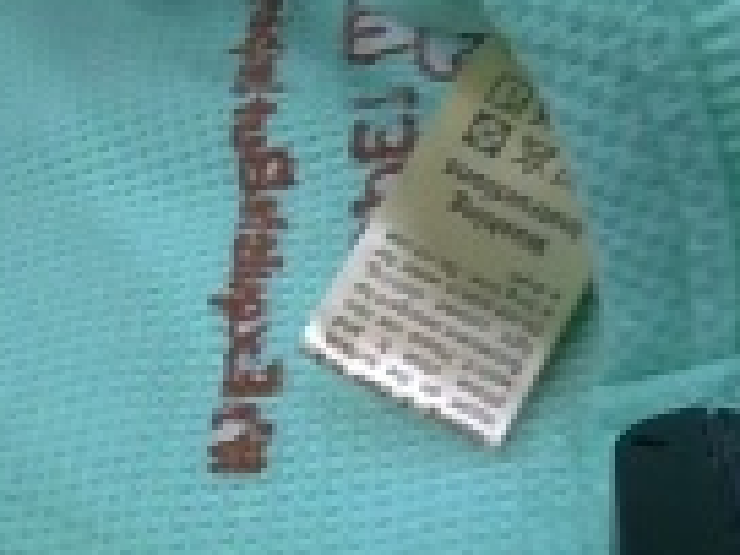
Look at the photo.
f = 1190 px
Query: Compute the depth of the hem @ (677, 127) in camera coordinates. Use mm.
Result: Roughly 115 mm.
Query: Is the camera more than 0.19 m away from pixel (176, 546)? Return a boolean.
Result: False
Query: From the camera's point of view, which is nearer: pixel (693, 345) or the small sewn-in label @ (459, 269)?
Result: It looks like pixel (693, 345) is nearer.
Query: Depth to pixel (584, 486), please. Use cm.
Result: The depth is 12.1 cm.
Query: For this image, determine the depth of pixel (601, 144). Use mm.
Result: I'd say 117 mm.
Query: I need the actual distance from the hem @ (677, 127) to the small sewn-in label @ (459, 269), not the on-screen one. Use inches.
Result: It's about 1.5 in.
